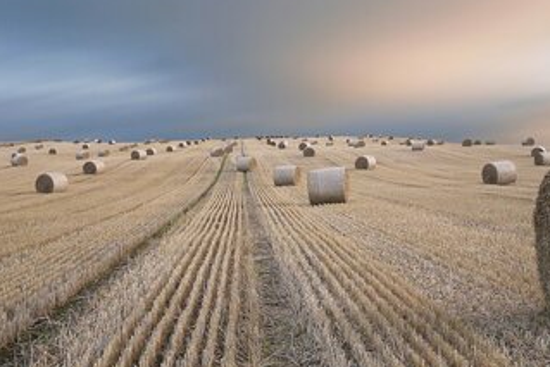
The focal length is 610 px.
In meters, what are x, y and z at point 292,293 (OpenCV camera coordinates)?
(0.25, 1.57, 8.65)

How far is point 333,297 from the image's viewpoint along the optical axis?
808 cm

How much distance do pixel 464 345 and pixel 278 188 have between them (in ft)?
84.3

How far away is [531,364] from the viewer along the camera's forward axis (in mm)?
5138

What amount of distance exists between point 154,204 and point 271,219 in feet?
25.3

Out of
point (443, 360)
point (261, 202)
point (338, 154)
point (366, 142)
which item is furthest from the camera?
point (366, 142)

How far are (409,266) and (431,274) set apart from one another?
0.77 m

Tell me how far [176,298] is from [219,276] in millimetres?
1758

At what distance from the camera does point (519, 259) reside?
9.92 metres

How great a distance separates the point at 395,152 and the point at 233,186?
26819mm

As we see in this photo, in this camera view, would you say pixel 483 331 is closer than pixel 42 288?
Yes

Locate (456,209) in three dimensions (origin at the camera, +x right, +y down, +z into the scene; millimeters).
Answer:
(5482, 787, 18159)

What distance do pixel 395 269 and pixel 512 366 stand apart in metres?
4.52

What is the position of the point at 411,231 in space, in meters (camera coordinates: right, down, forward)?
(3.11, 1.10, 13.72)

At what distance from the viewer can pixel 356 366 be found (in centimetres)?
549

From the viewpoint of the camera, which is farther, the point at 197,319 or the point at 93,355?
the point at 197,319

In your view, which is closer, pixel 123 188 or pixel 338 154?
pixel 123 188

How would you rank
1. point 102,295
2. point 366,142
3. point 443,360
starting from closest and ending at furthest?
1. point 443,360
2. point 102,295
3. point 366,142

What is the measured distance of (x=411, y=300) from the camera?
295 inches

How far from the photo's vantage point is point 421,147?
57.9 m

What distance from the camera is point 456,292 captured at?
25.8 ft

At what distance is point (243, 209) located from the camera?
22.0m

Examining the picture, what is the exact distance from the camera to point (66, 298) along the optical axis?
8911 mm
